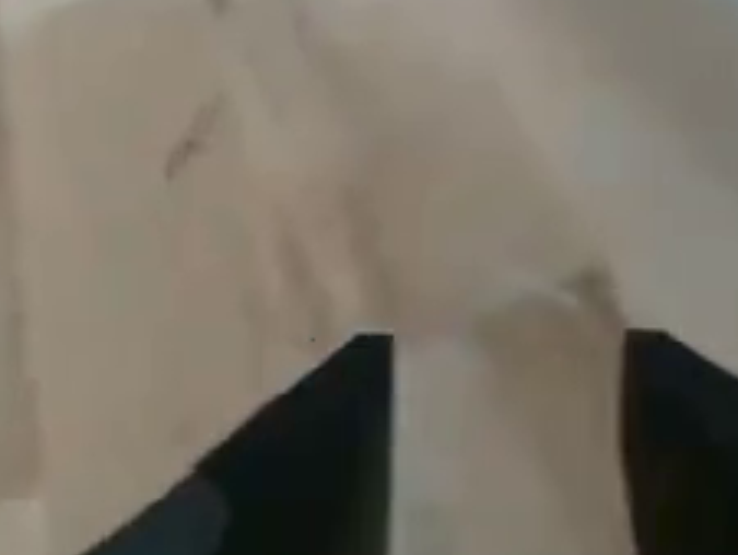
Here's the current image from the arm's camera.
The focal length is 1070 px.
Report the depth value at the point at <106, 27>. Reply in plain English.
That's 21.1 centimeters.

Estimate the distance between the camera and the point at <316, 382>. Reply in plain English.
It's roughly 9.2 centimeters from the lens.

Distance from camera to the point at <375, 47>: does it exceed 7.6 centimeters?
yes

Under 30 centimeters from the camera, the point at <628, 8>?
yes

